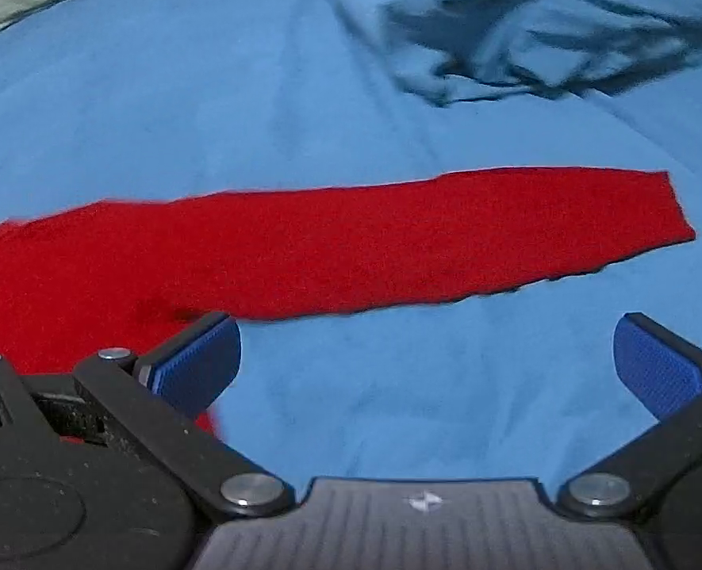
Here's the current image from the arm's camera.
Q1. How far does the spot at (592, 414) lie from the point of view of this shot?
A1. approximately 347 millimetres

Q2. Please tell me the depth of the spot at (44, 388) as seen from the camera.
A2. approximately 87 millimetres

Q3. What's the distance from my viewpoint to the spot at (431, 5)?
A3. approximately 506 millimetres

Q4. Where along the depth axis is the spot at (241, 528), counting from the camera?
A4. approximately 58 millimetres

